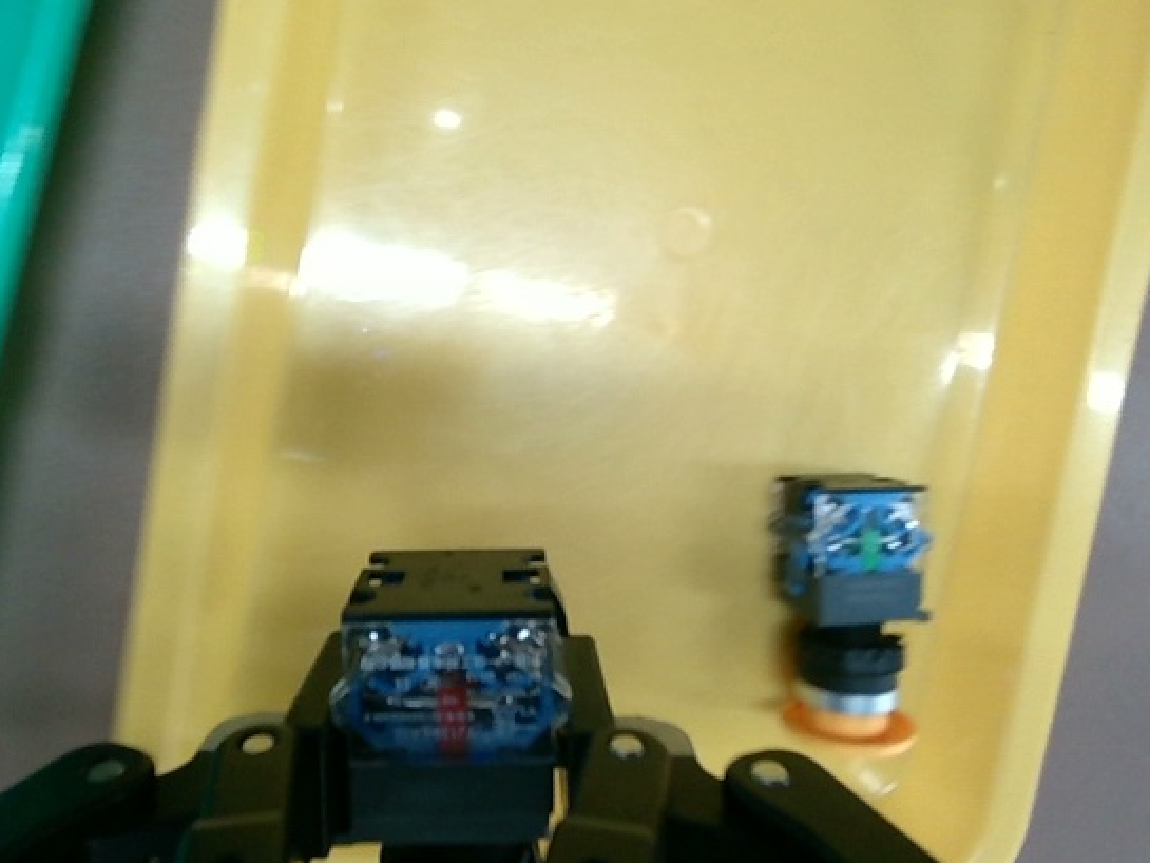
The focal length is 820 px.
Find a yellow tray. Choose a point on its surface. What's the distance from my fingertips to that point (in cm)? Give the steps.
Where the fingertips would meet: at (466, 684), depth ≈ 16.4 cm
Yellow tray: at (625, 199), depth ≈ 24.0 cm
Forward = object depth − fingertip depth = 24.0 − 16.4 = 7.6 cm
Right of the fingertips ≈ 4.2 cm
Down from the fingertips ≈ -11.5 cm
Distance = √(forward² + right² + down²) = √(7.6² + 4.2² + (-11.5)²) = 14.4 cm
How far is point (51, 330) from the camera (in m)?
0.219
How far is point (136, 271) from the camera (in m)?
0.222
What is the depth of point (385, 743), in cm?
12.3
